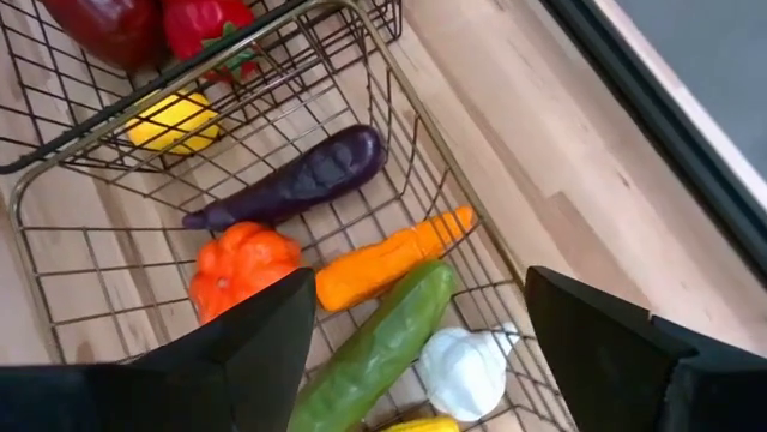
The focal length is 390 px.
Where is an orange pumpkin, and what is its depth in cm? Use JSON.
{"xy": [240, 267], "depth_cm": 25.1}
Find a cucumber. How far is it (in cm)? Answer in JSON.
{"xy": [378, 342], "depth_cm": 25.4}
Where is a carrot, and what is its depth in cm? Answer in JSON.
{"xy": [390, 259], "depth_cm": 26.8}
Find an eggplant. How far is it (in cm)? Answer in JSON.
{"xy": [294, 178], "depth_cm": 28.2}
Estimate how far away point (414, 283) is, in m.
0.259
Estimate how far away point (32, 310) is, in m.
0.341
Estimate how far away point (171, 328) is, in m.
0.318
